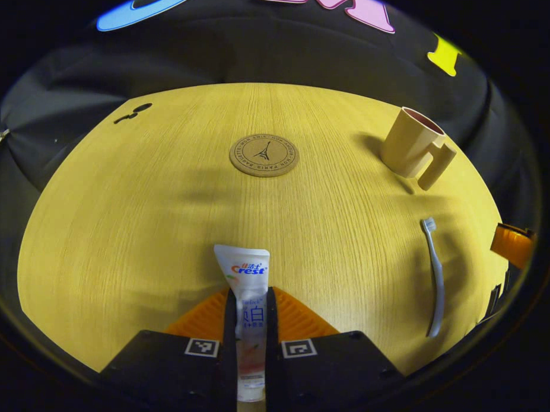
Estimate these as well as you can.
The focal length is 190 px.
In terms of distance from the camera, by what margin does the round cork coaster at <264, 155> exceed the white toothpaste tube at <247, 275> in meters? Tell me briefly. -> I'd say 0.124 meters.
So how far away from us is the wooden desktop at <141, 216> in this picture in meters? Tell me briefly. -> That's 0.174 meters.
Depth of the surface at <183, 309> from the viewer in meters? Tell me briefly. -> Its depth is about 0.128 meters.
